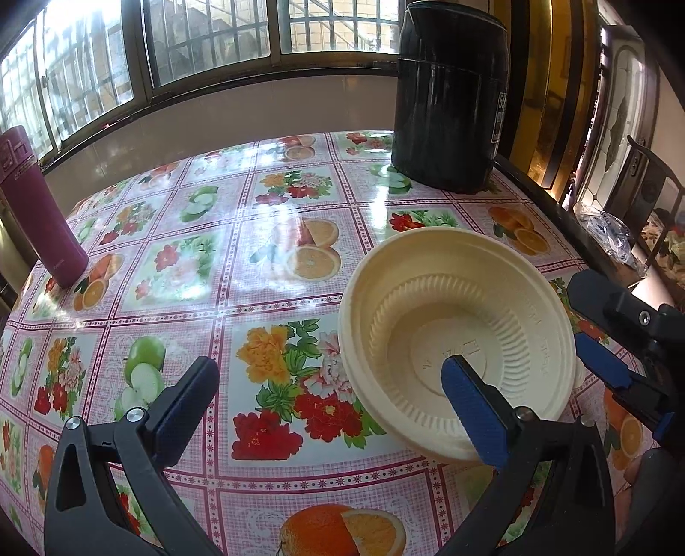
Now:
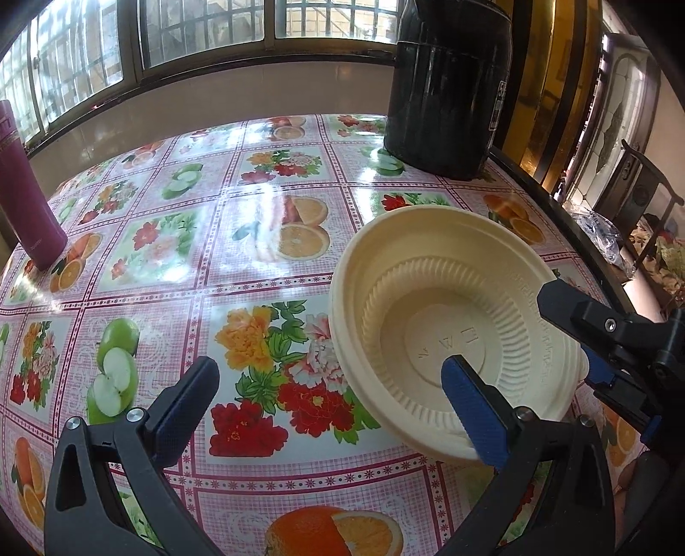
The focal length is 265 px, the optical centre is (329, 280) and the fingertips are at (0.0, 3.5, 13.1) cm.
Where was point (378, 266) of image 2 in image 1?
[385, 285]
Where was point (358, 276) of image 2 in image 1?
[366, 295]
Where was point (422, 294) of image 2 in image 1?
[427, 309]
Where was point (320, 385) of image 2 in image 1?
[332, 396]
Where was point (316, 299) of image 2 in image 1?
[328, 317]
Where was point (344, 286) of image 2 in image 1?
[352, 304]
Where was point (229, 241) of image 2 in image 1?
[246, 263]
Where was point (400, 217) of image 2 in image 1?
[405, 239]
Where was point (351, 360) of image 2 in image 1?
[356, 372]
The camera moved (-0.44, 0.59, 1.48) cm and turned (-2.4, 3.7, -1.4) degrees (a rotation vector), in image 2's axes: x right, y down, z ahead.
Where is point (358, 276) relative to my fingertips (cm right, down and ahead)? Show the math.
Same point in image 1: (366, 295)
Lens distortion: too large to triangulate
Estimated depth ≈ 12.9 cm
Right of the camera = (x - centre x) · depth / focal length = (358 - 329) · 12.9 / 265 = 1.4 cm
Down from the camera = (y - centre y) · depth / focal length = (276 - 280) · 12.9 / 265 = -0.2 cm
Offset = (right, down, depth) - fingertips = (1.4, -0.2, 12.9) - (0.0, 3.5, 13.1) = (1.4, -3.7, -0.2) cm
Between the fingers? no
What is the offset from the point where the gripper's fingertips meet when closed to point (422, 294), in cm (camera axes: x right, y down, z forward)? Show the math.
Same point in image 1: (427, 309)
Lens distortion: small
Corrected for the turn = (427, 309) rotated by (2.4, -3.7, 1.4) degrees = (407, 299)
Disparity in x = 407 - 422 = -15 px
Pixels from centre = 407 - 329 = 78 px
Depth = (focal length · move right - pixels from centre · move ahead) / disparity = (265 · (-0.44) - 78 · 1.48) / (-15) = (-116.6 - 115.44) / (-15) = -232.04 / (-15) = 15.5 cm
Right of the camera ≈ 5.7 cm
Down from the camera ≈ 0.8 cm
Offset = (right, down, depth) - fingertips = (5.7, 0.8, 15.5) - (0.0, 3.5, 13.1) = (5.7, -2.7, 2.4) cm
Between the fingers? no
